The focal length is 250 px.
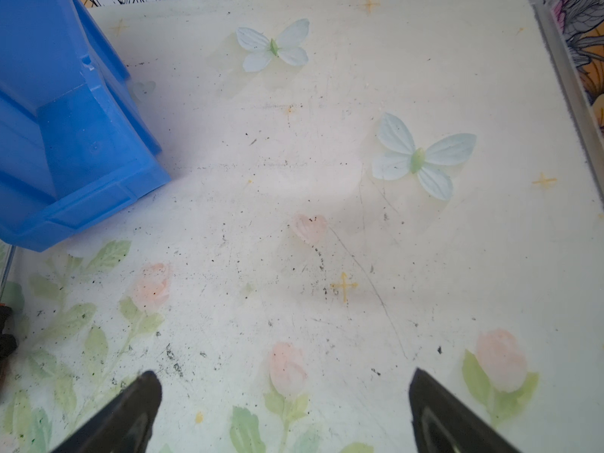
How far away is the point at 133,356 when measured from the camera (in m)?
0.23

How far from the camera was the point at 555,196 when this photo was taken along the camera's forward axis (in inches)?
11.07

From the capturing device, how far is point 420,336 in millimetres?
239

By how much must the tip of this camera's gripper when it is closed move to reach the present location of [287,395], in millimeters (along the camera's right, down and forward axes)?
(-6, 89, 132)

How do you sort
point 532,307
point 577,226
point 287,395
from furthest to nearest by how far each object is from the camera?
point 577,226 → point 532,307 → point 287,395

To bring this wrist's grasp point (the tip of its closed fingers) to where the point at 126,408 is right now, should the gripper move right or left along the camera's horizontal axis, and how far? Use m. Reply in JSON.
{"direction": "left", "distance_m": 0.043}

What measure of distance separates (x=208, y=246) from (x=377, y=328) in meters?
0.19

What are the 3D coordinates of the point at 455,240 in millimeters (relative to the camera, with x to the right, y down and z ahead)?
(154, 14, 268)

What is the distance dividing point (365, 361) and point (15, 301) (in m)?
0.38

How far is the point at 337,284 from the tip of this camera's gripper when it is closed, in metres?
0.17

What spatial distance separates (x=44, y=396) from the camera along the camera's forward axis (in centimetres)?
22.4

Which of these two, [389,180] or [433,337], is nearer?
[433,337]

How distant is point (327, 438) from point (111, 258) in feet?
0.91

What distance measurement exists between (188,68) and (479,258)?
424mm

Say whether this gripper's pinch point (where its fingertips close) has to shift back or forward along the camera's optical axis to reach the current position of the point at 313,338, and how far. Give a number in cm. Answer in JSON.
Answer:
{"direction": "forward", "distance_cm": 14.8}

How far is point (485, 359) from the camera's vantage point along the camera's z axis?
0.762 feet

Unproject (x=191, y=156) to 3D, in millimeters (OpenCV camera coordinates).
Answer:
(-139, -81, 311)

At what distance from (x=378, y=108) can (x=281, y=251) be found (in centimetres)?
20.6

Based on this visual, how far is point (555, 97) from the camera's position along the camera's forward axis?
0.32m

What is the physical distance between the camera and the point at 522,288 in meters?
0.25

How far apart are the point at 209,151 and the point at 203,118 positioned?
5.1 centimetres

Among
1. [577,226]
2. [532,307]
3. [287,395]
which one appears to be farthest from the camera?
[577,226]

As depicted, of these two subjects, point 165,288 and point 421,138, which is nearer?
point 165,288

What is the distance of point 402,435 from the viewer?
0.21 metres

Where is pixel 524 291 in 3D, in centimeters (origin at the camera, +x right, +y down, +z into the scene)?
(20.7, 5.8, 25.1)

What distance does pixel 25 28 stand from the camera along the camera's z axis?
0.28 m

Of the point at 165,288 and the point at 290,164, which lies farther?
the point at 290,164
